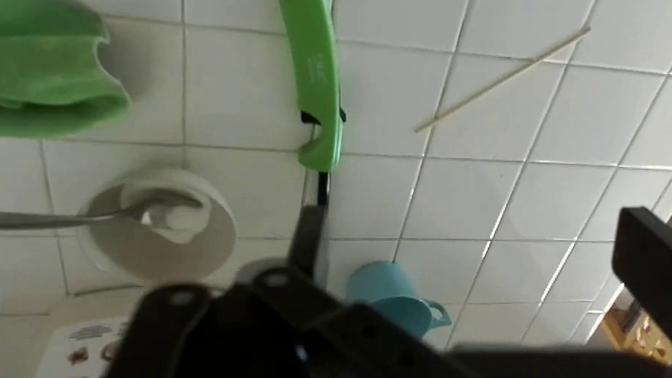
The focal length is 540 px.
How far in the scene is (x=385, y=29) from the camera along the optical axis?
0.435 m

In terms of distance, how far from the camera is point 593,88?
0.500 metres

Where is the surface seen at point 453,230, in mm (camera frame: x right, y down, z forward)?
(131, 46, 594)

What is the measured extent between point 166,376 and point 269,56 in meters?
0.374

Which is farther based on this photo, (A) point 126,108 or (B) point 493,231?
(B) point 493,231

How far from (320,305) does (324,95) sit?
13.64 inches

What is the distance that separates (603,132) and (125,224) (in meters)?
0.471

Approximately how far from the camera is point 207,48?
0.426 m

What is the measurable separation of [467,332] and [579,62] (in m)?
0.389

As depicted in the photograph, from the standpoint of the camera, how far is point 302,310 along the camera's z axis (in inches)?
4.19

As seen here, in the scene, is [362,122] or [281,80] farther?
[362,122]

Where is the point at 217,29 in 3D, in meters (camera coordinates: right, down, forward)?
(-0.091, -0.123, 0.417)

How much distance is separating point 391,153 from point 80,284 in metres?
0.341

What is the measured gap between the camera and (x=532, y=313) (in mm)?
711

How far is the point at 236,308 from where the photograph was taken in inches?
4.57

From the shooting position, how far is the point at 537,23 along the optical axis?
450mm

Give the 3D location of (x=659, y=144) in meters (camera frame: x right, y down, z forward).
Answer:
(0.346, -0.048, 0.555)

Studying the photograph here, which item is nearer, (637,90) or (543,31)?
(543,31)

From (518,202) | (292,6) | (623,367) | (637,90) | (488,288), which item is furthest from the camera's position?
(488,288)

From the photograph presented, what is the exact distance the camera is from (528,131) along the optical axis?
0.523m

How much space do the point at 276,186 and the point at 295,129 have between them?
0.065 meters

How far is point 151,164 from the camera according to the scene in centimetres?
48.6

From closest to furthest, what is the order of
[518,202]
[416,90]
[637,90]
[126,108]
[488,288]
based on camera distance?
[126,108]
[416,90]
[637,90]
[518,202]
[488,288]
